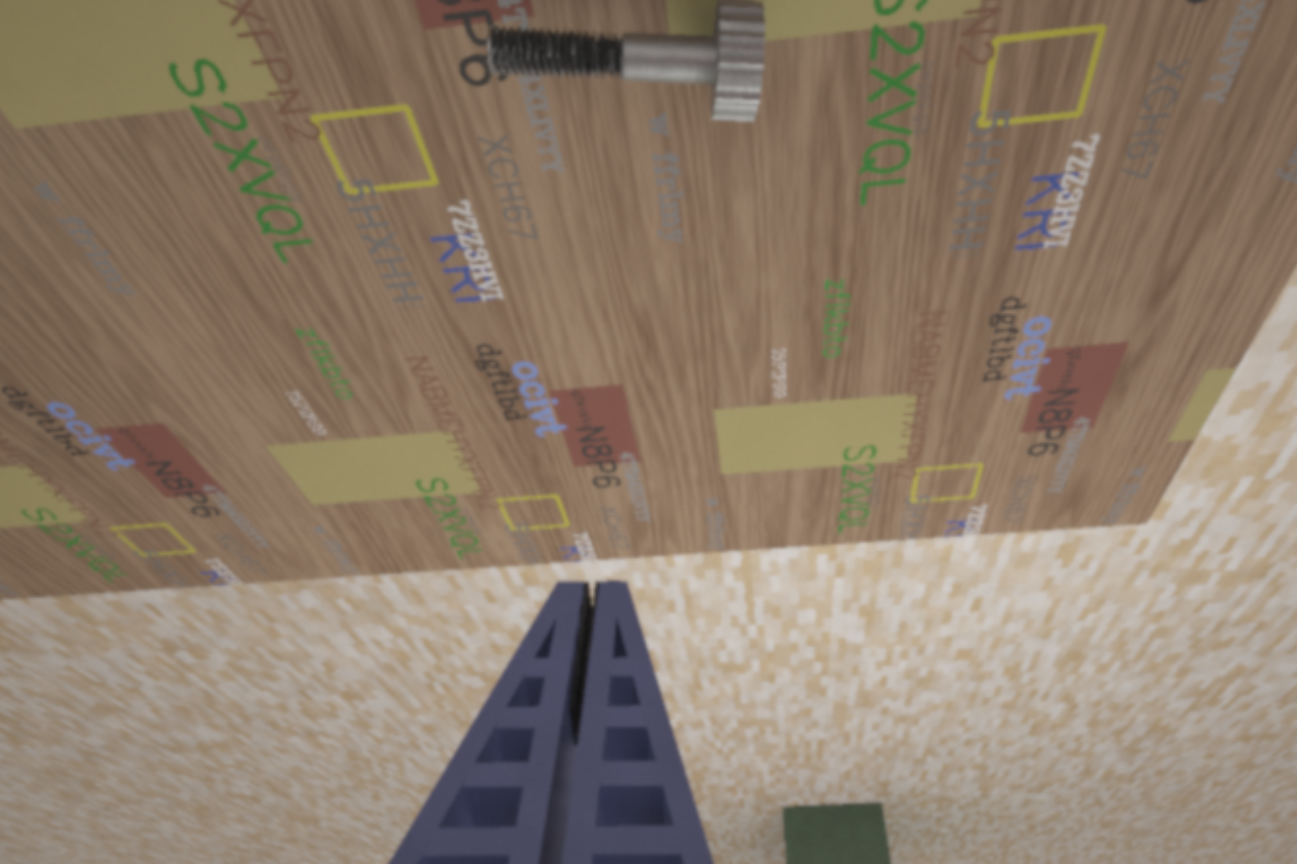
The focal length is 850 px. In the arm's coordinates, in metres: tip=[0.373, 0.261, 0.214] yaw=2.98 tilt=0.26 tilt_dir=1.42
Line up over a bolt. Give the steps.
Bolt: pixel (651, 57)
Where the gripper would land: (625, 72)
Error right in the picture ≈ 0.009 m
Error up in the picture ≈ 0.014 m
Picture right, in the arm's axes = (cos(yaw), sin(yaw)) = (cos(2.98), sin(2.98)) = (-0.987, 0.161)
Picture up, in the arm's axes = (-sin(yaw), cos(yaw)) = (-0.161, -0.987)
Move = error right × picture right + error up × picture up = 0.009 × (-0.987, 0.161) + 0.014 × (-0.161, -0.987) = (-0.011, -0.012) m
Goal = tip + move = (0.373, 0.261) + (-0.011, -0.012) = (0.362, 0.249) m
Distance to move = √((-0.011)² + (-0.012)²) = 0.016 m
Already lined up (within 0.02 m)? 0.016 < 0.02, so yes
